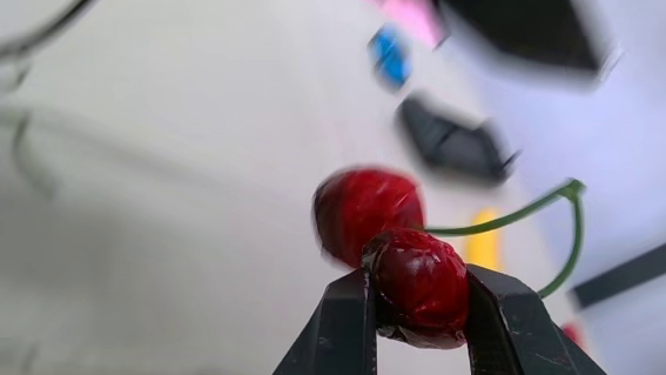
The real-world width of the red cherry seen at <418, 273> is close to 2 cm.
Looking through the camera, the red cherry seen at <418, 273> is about 9 cm away.
